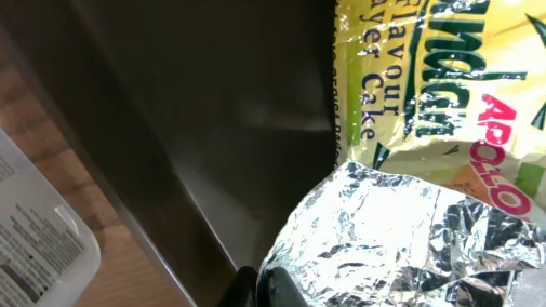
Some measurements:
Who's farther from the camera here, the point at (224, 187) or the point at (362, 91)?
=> point at (224, 187)
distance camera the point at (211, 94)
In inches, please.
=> 3.8
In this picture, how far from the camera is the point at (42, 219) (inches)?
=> 4.0
